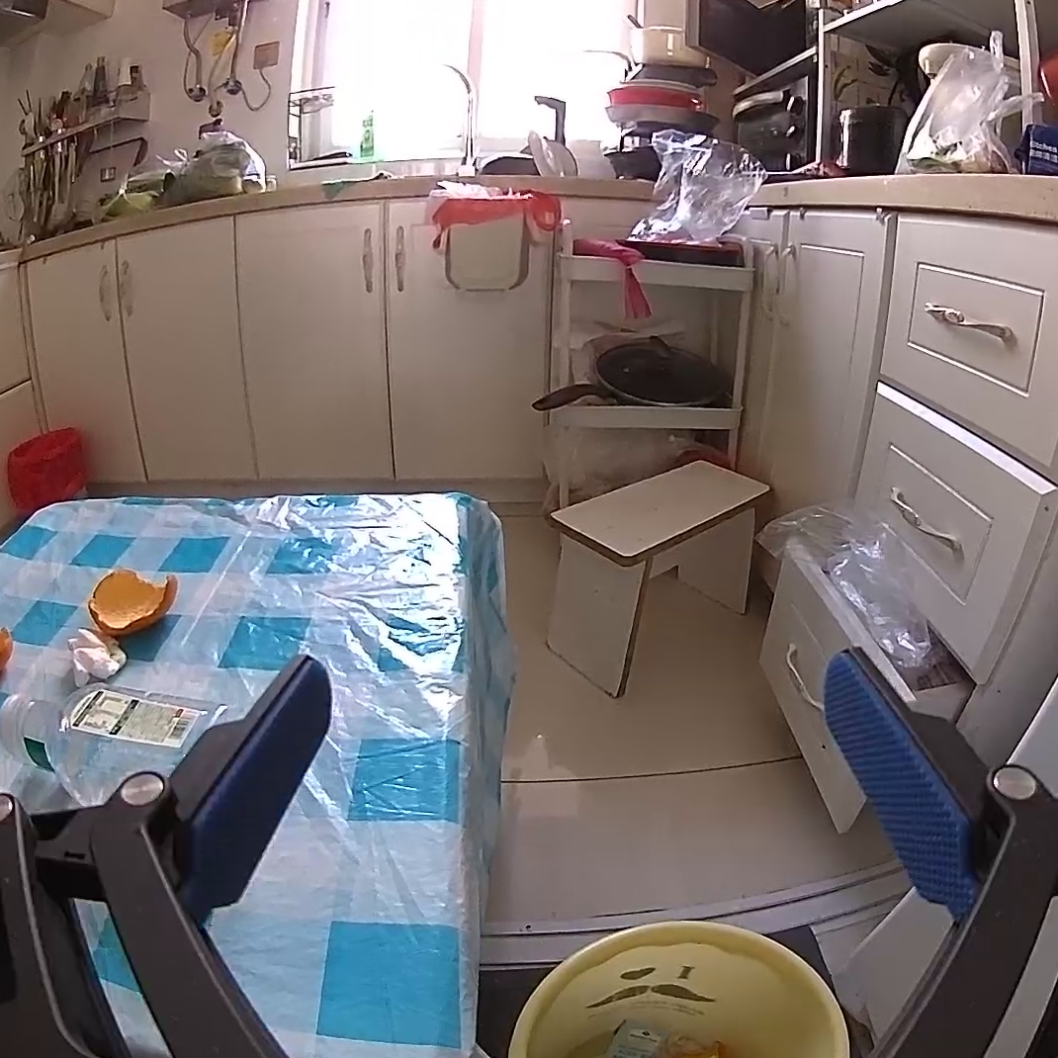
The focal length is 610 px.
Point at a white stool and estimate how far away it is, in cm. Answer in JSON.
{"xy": [690, 517], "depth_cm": 92.2}
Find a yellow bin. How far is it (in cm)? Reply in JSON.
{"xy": [713, 981], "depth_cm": 36.3}
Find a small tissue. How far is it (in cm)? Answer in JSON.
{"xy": [97, 660], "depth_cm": 29.0}
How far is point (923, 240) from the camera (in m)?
0.575
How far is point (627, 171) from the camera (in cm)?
150.8
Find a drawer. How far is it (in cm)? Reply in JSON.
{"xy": [999, 311], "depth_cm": 46.5}
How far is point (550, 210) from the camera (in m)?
1.136
